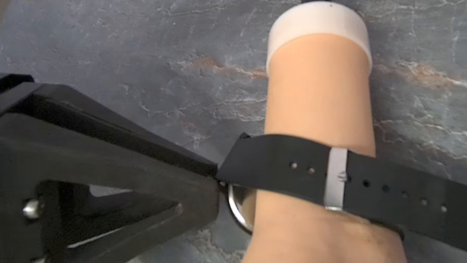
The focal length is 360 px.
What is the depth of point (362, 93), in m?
0.13
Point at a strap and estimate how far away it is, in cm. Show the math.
Position in the image: (398, 196)
Edges: (360, 216), (377, 159)
Apparent size = sqrt((377 - 360)**2 + (216 - 159)**2) = 59 px
True size ~ 1.7 cm
Depth = focal length * true size / apparent size = 360 * 1.7 / 59 = 10.4 cm
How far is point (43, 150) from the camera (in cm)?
10.0
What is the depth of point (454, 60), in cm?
16.8
